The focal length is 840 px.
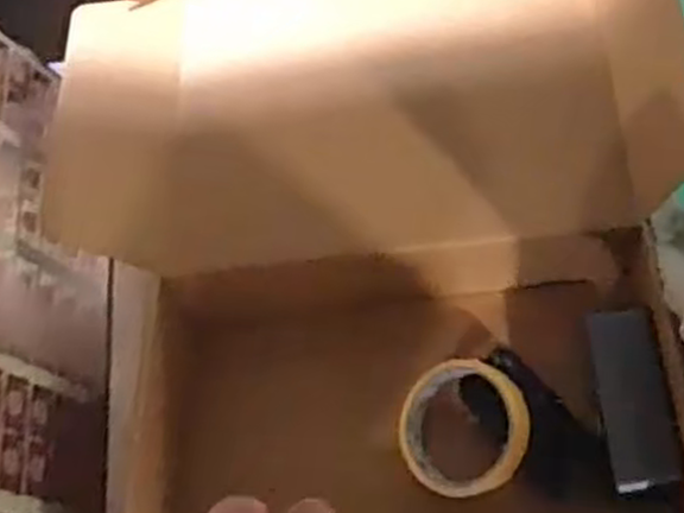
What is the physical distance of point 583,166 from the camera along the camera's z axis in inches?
25.11

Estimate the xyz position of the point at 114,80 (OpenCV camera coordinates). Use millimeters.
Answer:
(-166, -139, 692)

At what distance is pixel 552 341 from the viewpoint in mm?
650

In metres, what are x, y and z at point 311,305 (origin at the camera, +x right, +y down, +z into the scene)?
(-0.016, 0.036, 0.694)

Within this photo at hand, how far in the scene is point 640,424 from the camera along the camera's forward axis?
574mm

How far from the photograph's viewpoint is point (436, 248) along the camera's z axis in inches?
24.98

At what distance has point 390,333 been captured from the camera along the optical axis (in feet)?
2.266

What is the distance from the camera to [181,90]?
0.701m

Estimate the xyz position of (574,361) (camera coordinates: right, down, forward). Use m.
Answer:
(0.180, 0.080, 0.635)

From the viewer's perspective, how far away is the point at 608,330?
1.964 ft

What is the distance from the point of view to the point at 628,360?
59.0 centimetres

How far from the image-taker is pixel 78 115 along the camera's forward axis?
68.0cm
